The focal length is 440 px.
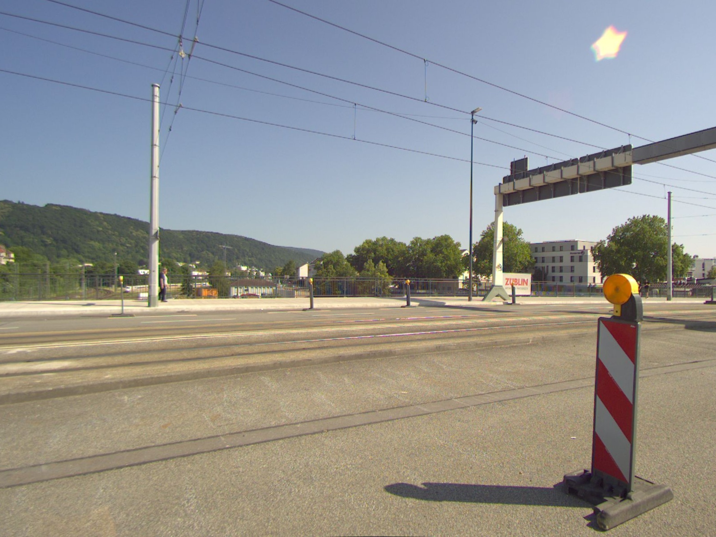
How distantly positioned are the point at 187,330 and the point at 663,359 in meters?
9.05

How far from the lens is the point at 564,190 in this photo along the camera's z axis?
25769mm

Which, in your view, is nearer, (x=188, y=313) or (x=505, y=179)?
(x=188, y=313)

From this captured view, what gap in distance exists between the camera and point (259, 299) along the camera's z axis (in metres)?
23.3

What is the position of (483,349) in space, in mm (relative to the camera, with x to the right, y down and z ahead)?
(2267, 1409, 7824)

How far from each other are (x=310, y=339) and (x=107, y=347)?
3.21 m

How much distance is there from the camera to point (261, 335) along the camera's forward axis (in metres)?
8.53

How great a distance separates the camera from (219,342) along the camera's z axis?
25.3 ft

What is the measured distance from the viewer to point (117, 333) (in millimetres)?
8736

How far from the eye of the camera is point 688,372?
651 centimetres

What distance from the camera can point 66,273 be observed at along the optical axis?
22871 millimetres

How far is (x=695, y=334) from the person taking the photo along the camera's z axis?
1022cm

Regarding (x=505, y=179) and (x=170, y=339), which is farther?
(x=505, y=179)

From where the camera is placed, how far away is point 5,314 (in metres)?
16.2

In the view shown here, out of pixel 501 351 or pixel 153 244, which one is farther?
pixel 153 244

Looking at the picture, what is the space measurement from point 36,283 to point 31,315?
7850 millimetres

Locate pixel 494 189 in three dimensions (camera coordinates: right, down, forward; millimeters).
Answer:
(9448, -5272, 30006)

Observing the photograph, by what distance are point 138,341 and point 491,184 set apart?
87.7 feet

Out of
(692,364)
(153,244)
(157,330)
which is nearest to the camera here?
(692,364)

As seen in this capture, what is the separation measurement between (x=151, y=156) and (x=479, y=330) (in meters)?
17.3

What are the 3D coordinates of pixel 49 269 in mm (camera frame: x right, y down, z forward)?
(-15119, 62, 22476)

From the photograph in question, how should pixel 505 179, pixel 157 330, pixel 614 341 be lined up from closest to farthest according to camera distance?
pixel 614 341 < pixel 157 330 < pixel 505 179

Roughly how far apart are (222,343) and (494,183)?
85.8ft
